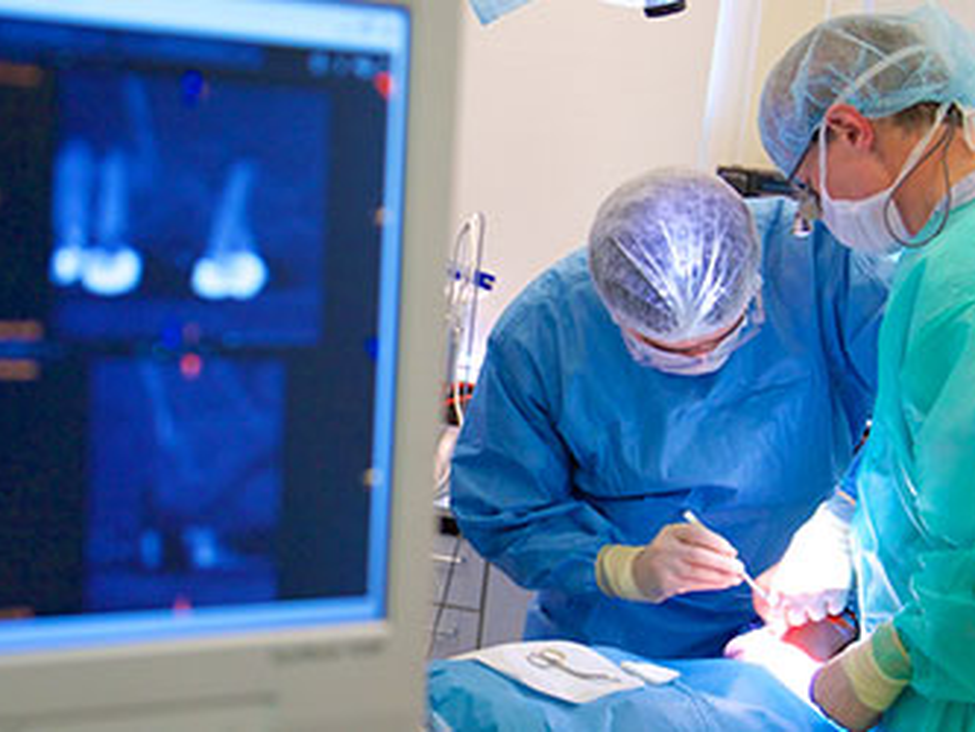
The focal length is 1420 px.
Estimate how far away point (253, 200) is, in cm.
89.0
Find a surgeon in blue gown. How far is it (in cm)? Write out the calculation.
Location: (669, 417)
Edge pixels: (551, 633), (786, 200)
Span in pixels = sqrt((786 - 551)**2 + (633 - 200)**2) = 493 px
Real span ~ 62.1 cm
Depth = focal length * real span / span in pixels = 1420 * 62.1 / 493 = 178.9 cm
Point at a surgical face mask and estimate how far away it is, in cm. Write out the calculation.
Location: (873, 209)
Edge pixels: (844, 244), (947, 106)
Span in pixels = sqrt((947 - 844)**2 + (244 - 106)**2) = 172 px
Real span ~ 19.7 cm
Depth = focal length * real span / span in pixels = 1420 * 19.7 / 172 = 162.6 cm
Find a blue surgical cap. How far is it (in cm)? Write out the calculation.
Location: (674, 256)
Edge pixels: (625, 185), (724, 326)
Span in pixels = sqrt((724 - 625)**2 + (326 - 185)**2) = 172 px
Real span ~ 20.1 cm
Depth = focal length * real span / span in pixels = 1420 * 20.1 / 172 = 165.9 cm
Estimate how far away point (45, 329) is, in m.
0.863
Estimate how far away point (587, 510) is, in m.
1.830
